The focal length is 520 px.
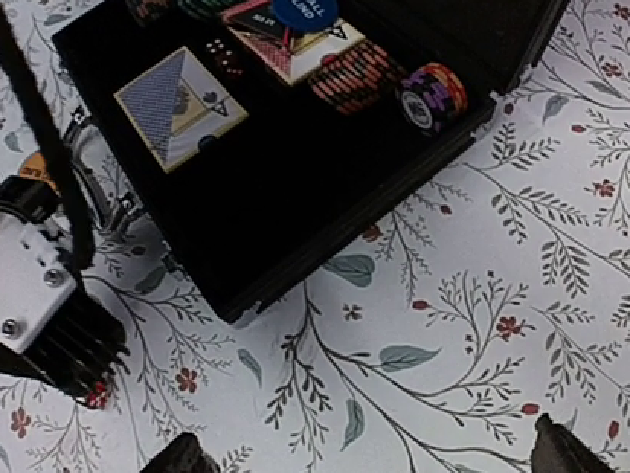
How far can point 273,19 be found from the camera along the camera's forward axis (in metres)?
0.349

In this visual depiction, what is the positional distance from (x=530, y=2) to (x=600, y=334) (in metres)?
0.193

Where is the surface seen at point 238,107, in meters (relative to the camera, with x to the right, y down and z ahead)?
(-0.050, -0.082, 0.326)

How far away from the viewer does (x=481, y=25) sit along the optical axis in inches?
11.33

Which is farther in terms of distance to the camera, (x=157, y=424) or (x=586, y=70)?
(x=586, y=70)

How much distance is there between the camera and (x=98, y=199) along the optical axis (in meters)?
0.340

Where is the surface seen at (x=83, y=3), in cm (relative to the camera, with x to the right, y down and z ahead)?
(-23.4, -22.3, 44.5)

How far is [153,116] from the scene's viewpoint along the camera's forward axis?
333mm

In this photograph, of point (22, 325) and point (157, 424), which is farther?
point (157, 424)

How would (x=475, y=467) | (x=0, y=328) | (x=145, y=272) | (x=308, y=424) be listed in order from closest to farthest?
(x=0, y=328) → (x=475, y=467) → (x=308, y=424) → (x=145, y=272)

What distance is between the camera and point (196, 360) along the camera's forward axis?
29.0 cm

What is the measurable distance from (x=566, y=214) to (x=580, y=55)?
139mm

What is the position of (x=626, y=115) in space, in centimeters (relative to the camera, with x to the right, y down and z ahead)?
(21.8, -8.3, 31.3)

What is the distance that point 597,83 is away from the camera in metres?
0.326

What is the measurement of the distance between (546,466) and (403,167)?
0.215 metres

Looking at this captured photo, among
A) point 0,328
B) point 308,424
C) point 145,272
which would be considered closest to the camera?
point 0,328

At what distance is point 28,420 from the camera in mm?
287

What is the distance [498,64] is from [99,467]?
13.38 inches

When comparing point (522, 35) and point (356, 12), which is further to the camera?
point (356, 12)

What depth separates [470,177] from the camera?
1.020ft

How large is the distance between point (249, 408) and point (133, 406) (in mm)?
71

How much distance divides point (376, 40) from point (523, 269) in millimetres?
180

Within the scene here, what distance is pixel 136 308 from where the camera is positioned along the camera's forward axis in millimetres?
307
